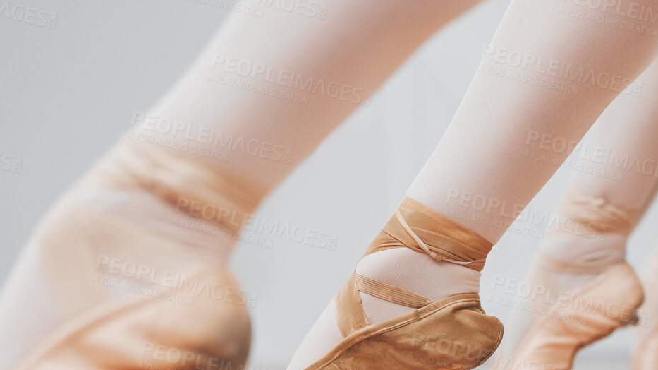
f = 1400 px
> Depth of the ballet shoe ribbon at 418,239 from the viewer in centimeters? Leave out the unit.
94.7
